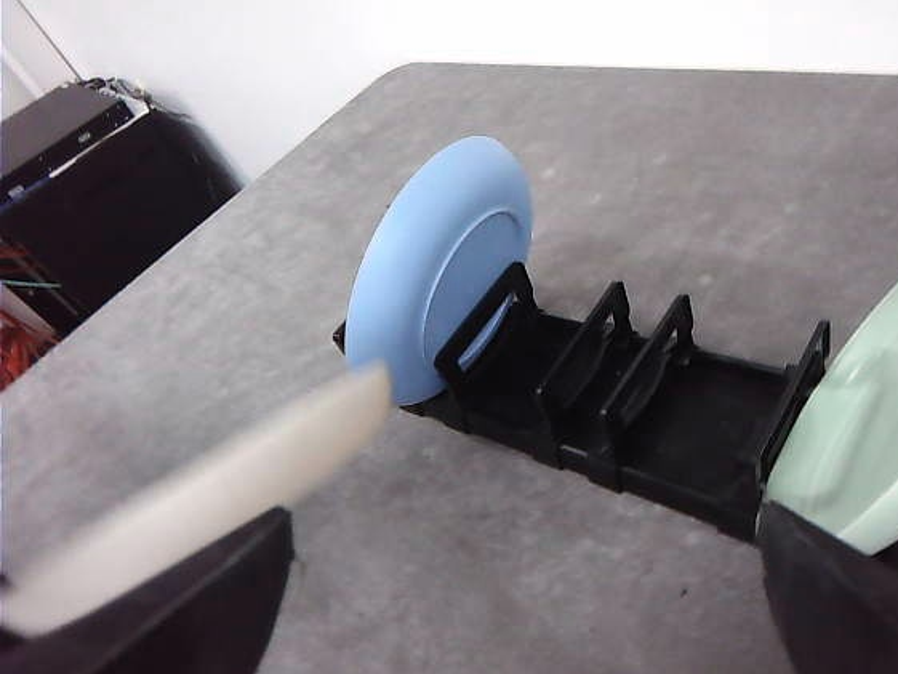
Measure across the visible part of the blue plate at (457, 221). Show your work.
Physical size: about 16.1 cm
Opposite edges: (376, 359), (509, 152)
Size in pixels = sqrt((509 - 376)^2 + (359 - 152)^2) = 246 px
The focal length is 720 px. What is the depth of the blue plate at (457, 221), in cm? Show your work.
Depth = focal length * physical size / size in pixels = 720 * 16.1 / 246 = 47.1 cm
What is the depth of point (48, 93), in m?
1.80
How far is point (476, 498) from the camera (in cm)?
49.3
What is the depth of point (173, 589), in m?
0.09
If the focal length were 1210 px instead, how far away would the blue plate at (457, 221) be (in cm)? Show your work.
Depth = focal length * physical size / size in pixels = 1210 * 16.1 / 246 = 79.2 cm
